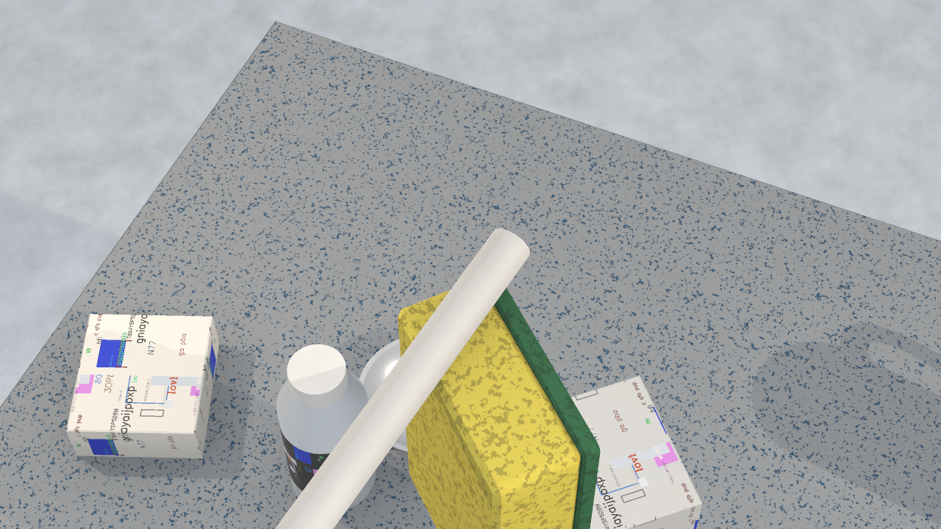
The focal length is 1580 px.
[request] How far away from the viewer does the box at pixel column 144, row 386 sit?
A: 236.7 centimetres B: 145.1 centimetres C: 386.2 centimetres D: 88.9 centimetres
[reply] D: 88.9 centimetres
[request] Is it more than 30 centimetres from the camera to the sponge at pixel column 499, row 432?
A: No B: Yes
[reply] B: Yes
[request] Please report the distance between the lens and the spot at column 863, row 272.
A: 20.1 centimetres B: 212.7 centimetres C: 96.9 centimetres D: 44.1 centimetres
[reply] C: 96.9 centimetres
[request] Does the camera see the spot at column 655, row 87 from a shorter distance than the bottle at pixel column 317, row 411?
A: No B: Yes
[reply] A: No
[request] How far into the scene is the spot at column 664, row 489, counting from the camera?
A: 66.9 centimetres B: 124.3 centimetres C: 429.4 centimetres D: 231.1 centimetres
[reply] A: 66.9 centimetres
